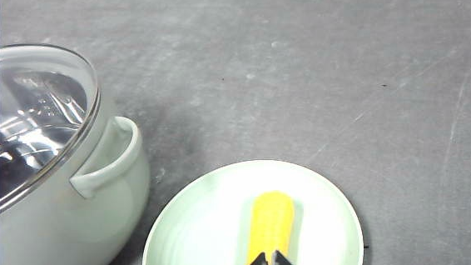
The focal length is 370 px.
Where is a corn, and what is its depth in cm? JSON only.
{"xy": [272, 218], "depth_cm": 33.9}
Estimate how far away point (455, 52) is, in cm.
52.3
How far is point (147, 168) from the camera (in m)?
0.379
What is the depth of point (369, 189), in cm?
39.6
